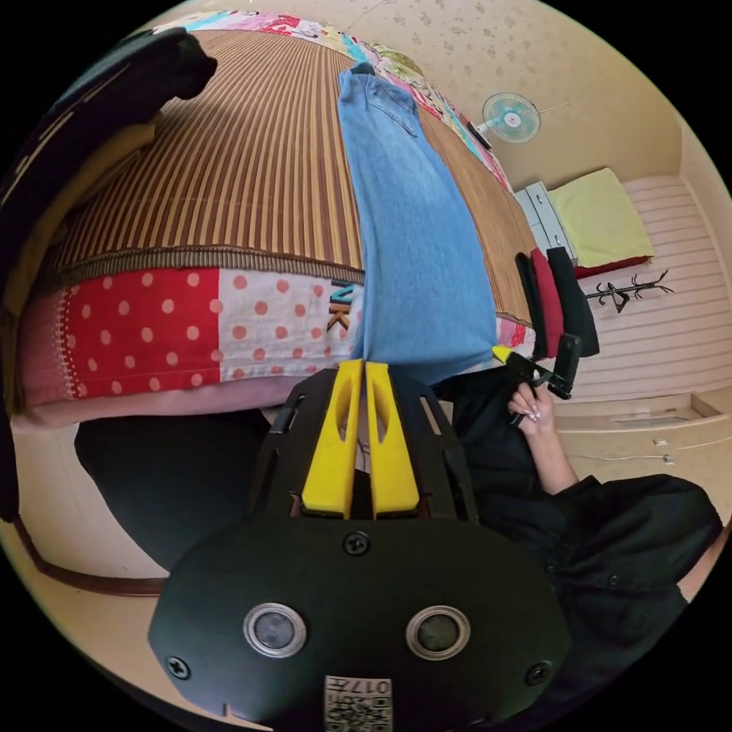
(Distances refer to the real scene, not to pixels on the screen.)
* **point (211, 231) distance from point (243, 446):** 200 mm
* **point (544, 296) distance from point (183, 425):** 1066 mm
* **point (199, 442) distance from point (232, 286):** 137 mm
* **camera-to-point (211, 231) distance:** 141 mm
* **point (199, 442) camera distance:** 164 mm
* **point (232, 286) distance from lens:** 158 mm
